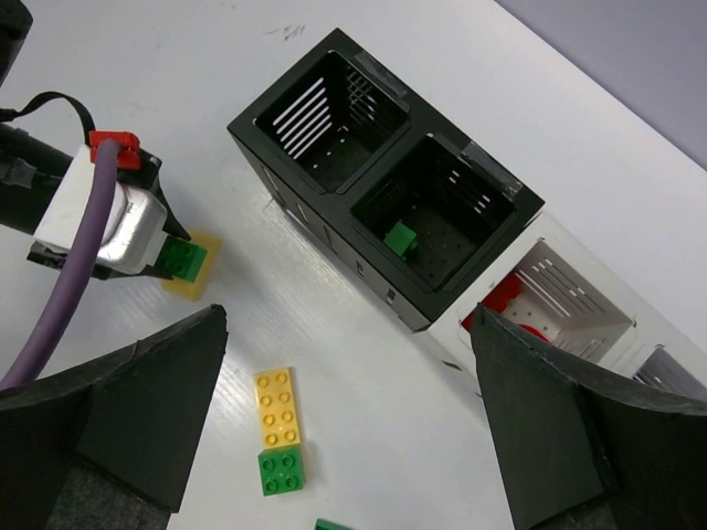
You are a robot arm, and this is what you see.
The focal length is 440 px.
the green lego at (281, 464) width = 3.4 cm
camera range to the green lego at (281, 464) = 34.5 cm
